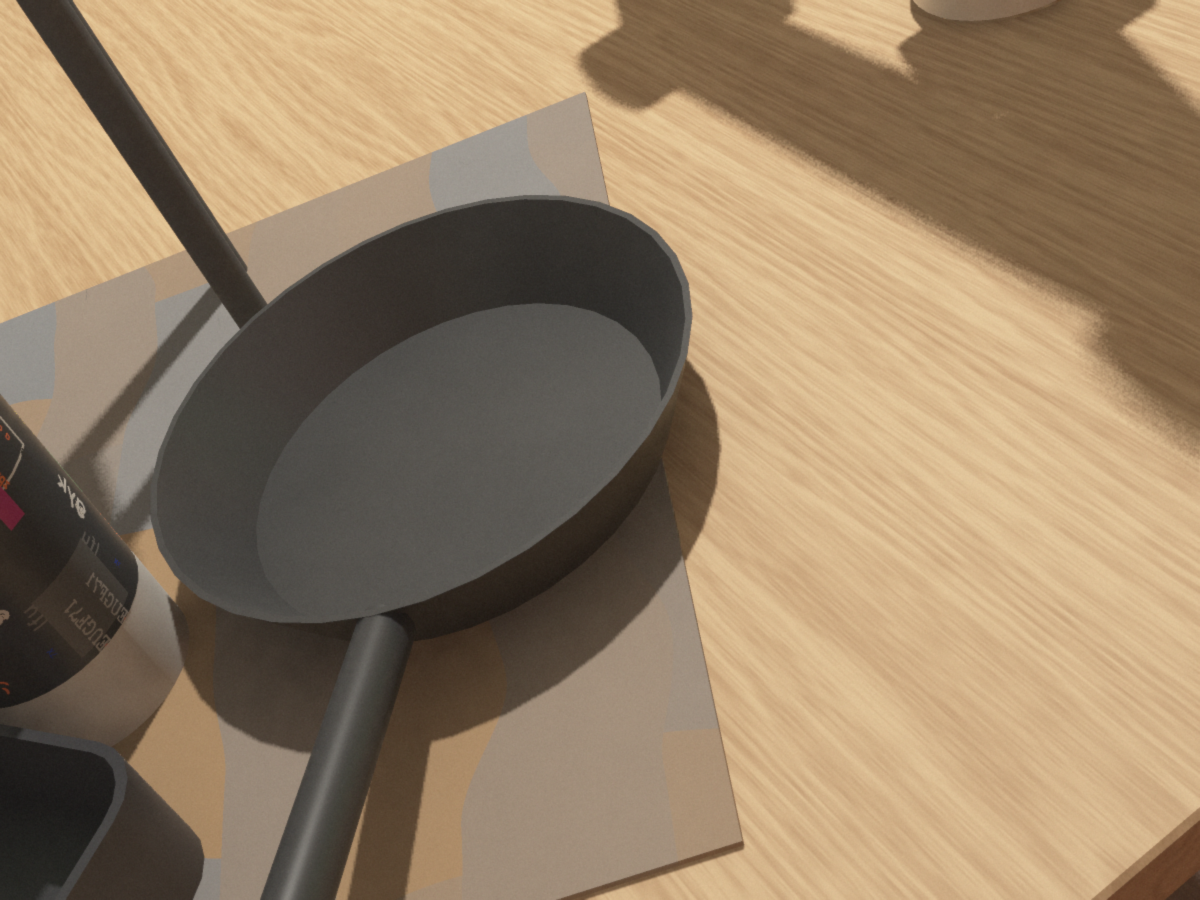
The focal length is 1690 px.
### what's the real distance the pan located at 421,454 to the point at 521,238
Give it in centimetres.
11.2cm

### Distance from camera to the pan located at 421,454: does it exceed 30cm?
yes

### Looking at this photo, what's the depth of the point at 137,138 (centimetres)?
74.8cm

### the point at 521,238 further from lens than the point at 284,235
no

### I want to know how far the point at 94,651 is from the camera. Give it in centimetres.
65.0cm

### What distance separates the point at 219,287 from the camera (centimetres)?
80.5cm

